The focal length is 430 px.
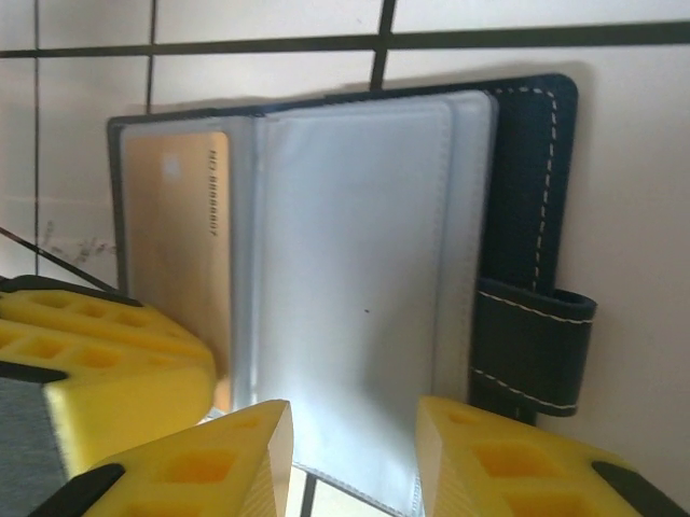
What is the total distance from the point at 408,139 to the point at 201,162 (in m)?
0.066

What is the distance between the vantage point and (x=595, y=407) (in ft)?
0.278

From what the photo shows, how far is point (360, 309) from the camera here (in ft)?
0.361

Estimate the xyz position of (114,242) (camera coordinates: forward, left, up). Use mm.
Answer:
(182, 99, 9)

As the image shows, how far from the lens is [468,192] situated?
0.092 meters

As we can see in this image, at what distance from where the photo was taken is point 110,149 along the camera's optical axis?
0.177 meters

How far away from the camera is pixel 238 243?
0.126m

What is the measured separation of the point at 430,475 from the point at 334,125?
83mm

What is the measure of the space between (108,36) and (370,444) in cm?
18.4

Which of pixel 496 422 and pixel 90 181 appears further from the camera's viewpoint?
pixel 90 181

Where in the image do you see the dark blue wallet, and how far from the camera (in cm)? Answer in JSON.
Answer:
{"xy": [534, 194], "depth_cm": 8.5}

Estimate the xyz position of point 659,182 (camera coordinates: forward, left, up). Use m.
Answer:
(0.076, -0.056, 0.014)

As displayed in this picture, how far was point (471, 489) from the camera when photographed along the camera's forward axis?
57 millimetres

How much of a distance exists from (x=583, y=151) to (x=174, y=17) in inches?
5.52

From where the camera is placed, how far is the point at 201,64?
0.465 ft

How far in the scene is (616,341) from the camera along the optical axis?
0.082 meters

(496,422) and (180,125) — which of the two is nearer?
(496,422)

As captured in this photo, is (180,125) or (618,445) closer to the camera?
(618,445)
